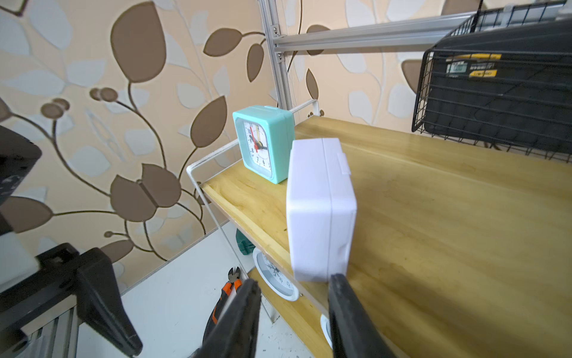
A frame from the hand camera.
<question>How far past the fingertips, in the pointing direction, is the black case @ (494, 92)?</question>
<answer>about 5.2 inches</answer>
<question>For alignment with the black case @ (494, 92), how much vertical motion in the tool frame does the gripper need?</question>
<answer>2.7 inches up</answer>
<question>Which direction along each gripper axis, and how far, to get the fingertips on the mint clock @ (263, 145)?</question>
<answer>1.0 inches left, 1.1 inches up, 4.5 inches forward</answer>
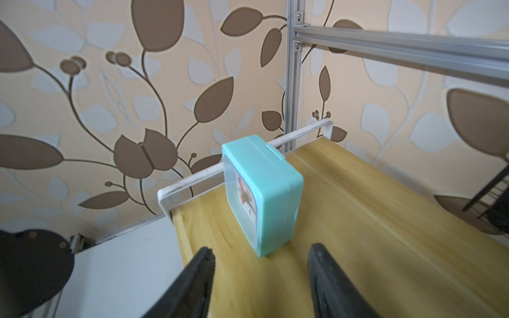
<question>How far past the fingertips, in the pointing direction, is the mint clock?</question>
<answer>about 0.6 inches</answer>
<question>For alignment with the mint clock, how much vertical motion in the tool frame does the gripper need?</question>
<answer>1.0 inches up</answer>
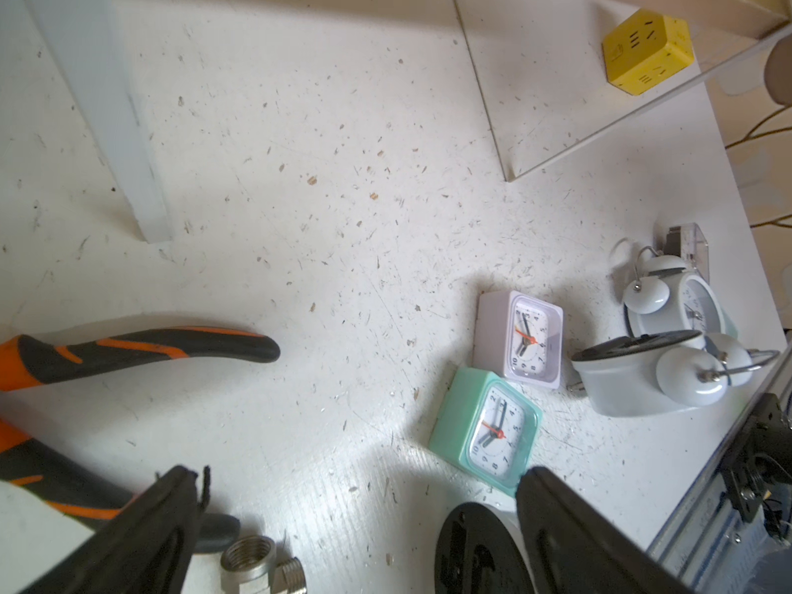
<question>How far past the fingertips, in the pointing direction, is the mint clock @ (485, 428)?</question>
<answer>about 3.5 inches</answer>
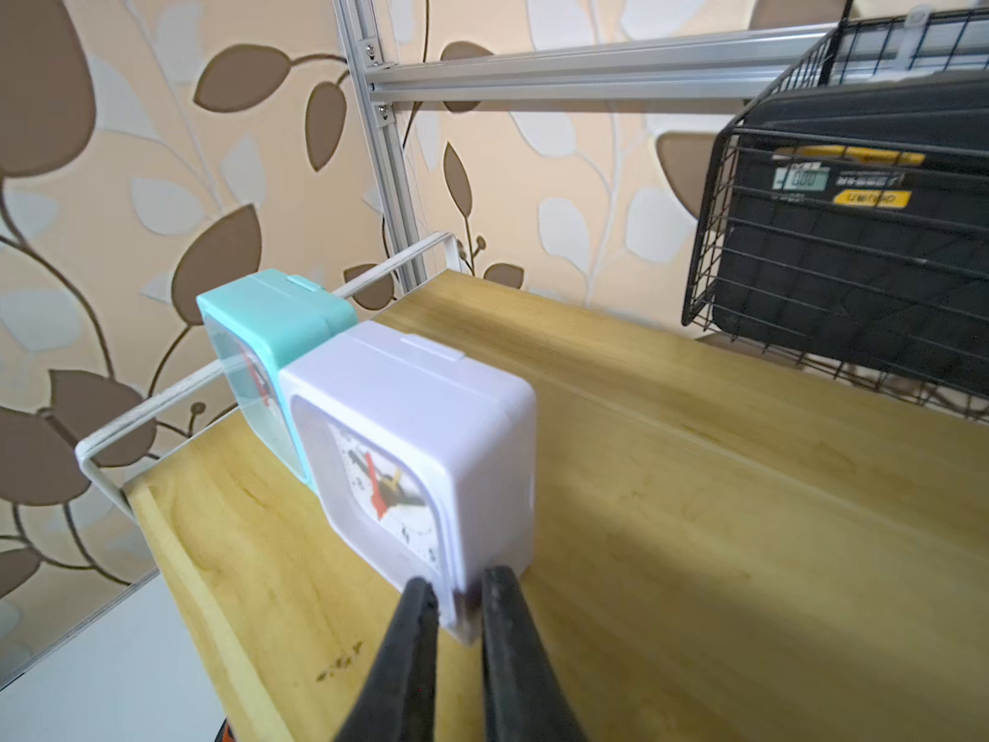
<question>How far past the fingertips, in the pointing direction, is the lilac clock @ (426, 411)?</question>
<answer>about 0.5 inches</answer>
